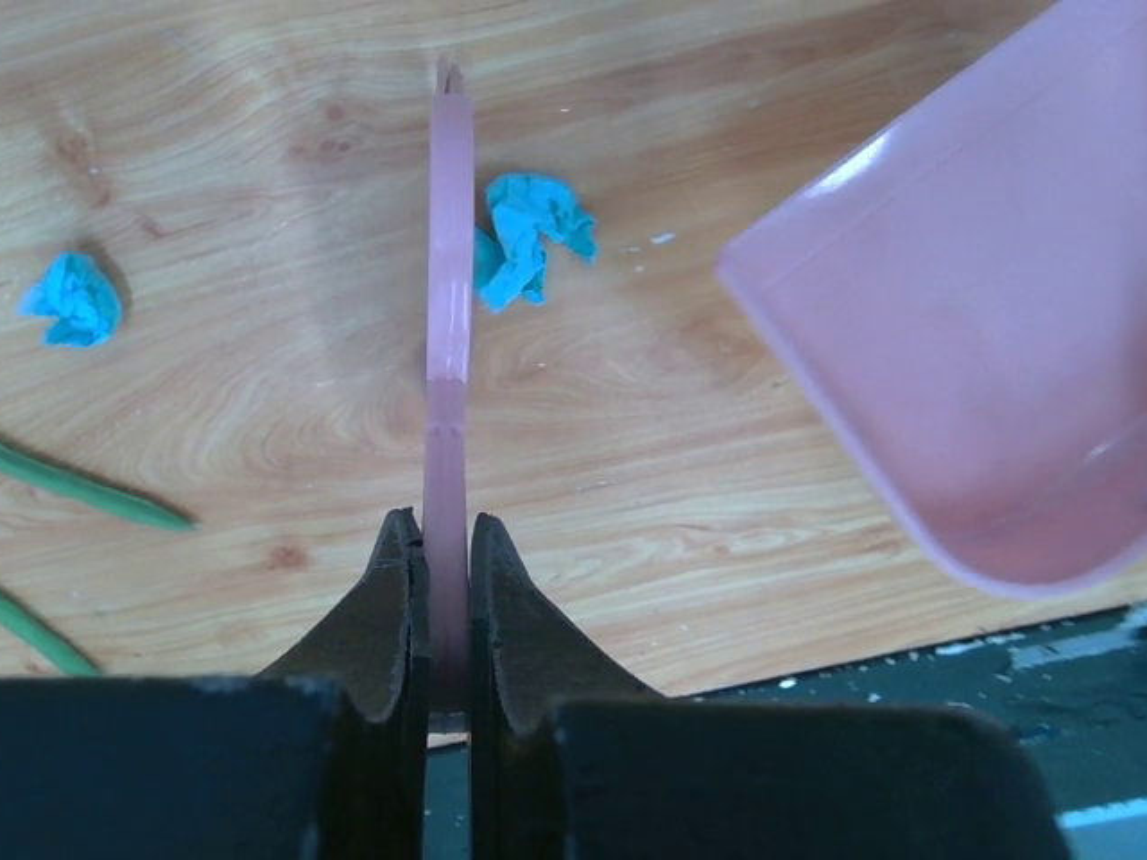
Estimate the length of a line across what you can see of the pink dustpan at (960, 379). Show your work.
Real size ≈ 13.3 cm
Edge pixels: (960, 74), (960, 577)
Apparent size = 577 − 74 = 503 px
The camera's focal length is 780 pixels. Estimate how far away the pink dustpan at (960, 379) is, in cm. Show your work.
Depth = focal length × real size / apparent size = 780 × 13.3 / 503 = 20.6 cm
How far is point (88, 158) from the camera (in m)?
0.269
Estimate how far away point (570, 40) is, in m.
0.261
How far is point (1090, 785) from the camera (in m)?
0.383
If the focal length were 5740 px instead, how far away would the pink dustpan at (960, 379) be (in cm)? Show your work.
Depth = focal length × real size / apparent size = 5740 × 13.3 / 503 = 151.8 cm
